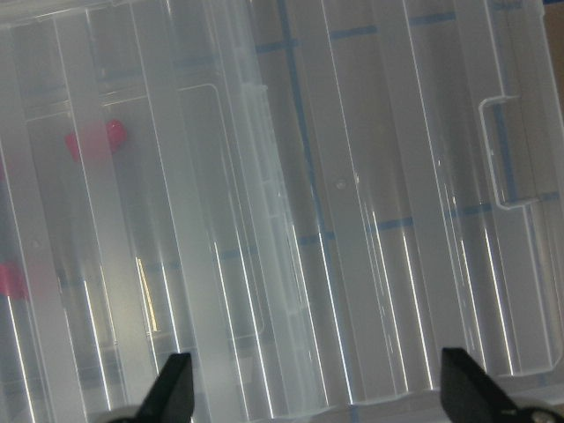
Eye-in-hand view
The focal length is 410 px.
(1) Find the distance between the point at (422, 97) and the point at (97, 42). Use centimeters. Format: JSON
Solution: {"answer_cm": 40.0}
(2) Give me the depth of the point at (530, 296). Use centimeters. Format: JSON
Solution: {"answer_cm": 50.8}
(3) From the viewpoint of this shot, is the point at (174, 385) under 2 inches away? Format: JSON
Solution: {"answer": false}
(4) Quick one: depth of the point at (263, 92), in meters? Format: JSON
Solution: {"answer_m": 0.500}
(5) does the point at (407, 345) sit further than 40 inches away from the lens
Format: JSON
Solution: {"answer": false}
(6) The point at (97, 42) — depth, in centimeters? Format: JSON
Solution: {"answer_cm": 49.3}
